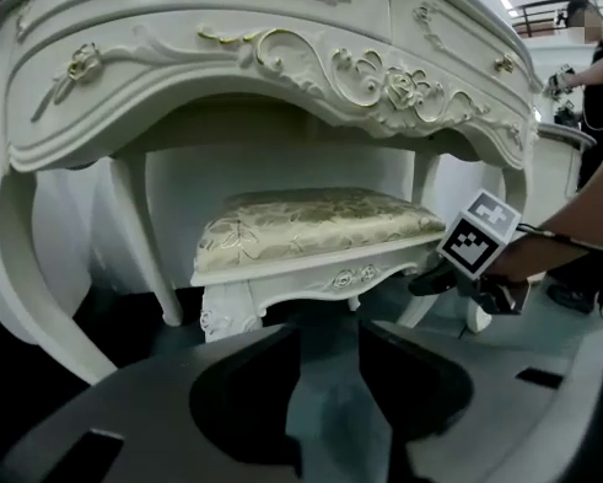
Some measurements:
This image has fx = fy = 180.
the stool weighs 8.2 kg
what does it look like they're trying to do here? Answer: it looks like someone is using hand-held grippers to move the stool in or out from under the table.
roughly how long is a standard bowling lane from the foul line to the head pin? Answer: it's 60 feet, or about 18.3 metres.
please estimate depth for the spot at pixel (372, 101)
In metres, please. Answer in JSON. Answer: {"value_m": 0.12}
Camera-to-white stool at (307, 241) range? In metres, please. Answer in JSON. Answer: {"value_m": 0.18}
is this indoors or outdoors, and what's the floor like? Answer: indoors, smooth dark greyish floor
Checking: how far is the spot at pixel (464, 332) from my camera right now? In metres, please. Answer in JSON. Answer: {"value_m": 0.45}
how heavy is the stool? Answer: 8.2 kg
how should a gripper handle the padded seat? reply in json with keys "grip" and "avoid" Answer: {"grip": "hold the solid frame below the cushion, using both sides if possible", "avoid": "snagging the fabric or scraping the carved trim"}
